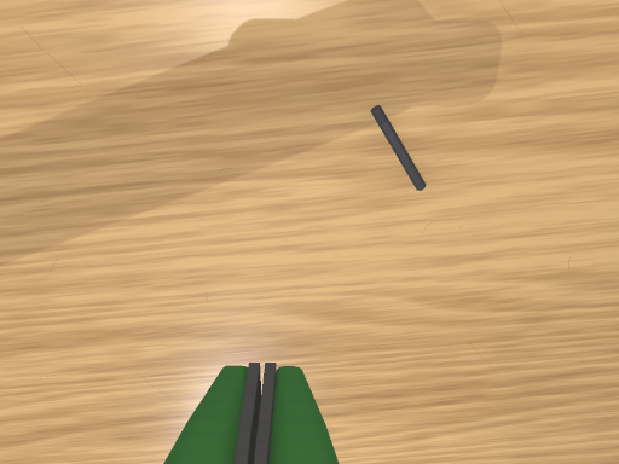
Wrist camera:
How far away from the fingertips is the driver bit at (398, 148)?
Around 24.1 centimeters.
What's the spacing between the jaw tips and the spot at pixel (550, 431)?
Around 42.3 centimeters.
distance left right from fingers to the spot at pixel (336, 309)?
Right 2.7 centimeters.
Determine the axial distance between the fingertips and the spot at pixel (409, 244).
Around 23.5 centimeters.
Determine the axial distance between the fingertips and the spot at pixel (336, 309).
Around 23.3 centimeters.
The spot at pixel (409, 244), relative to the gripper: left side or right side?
Right.
